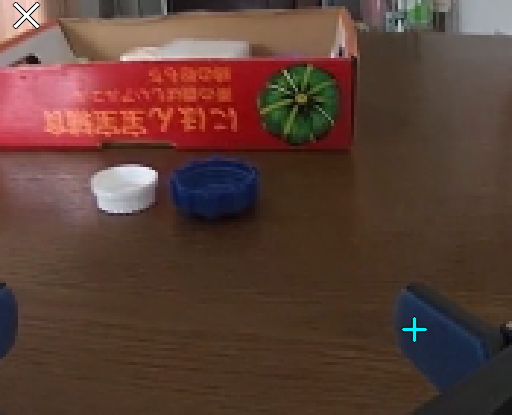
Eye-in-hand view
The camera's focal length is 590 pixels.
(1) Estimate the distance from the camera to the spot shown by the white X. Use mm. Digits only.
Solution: 737
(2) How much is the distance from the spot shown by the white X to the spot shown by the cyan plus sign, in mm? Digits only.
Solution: 762
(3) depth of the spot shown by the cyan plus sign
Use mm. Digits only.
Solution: 124
